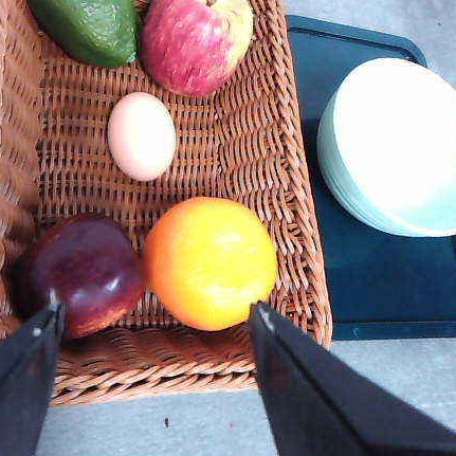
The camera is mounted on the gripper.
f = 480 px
Compute the depth of the tray at column 380, row 277 in camera coordinates. Answer: 37.7 centimetres.
Compute the depth of the green avocado at column 81, row 3 in camera coordinates. Answer: 29.2 centimetres.
Compute the depth of the basket at column 4, row 160 in camera coordinates. Answer: 25.1 centimetres.
Compute the depth of the egg at column 142, row 135 in camera coordinates. Answer: 29.2 centimetres.
Compute the depth of the red apple at column 199, row 32 in camera coordinates. Answer: 29.3 centimetres.
Compute the depth of the dark purple fruit at column 86, row 271 in camera coordinates. Answer: 23.5 centimetres.
Work out how far the egg at column 142, row 135 is from the bowl at column 406, row 150. Answer: 24.7 centimetres.
